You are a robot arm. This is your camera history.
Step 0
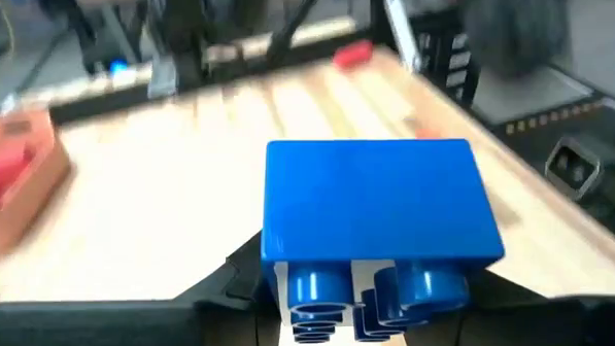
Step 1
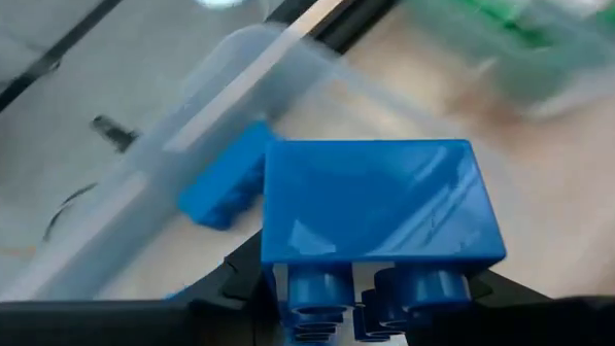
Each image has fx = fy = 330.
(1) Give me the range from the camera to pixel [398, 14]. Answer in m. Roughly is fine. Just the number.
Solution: 0.23
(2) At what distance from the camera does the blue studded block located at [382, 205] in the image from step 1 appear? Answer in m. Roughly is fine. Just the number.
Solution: 0.06
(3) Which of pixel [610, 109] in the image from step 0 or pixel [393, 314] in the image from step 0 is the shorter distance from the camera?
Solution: pixel [393, 314] in the image from step 0
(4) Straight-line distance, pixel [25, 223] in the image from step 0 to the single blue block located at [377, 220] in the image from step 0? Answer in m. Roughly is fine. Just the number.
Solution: 0.49
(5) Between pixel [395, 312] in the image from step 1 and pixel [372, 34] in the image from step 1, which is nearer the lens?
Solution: pixel [395, 312] in the image from step 1
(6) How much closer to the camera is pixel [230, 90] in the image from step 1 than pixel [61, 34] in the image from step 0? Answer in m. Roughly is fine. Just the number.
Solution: 3.51
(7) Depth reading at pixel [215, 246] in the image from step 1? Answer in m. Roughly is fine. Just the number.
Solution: 0.21
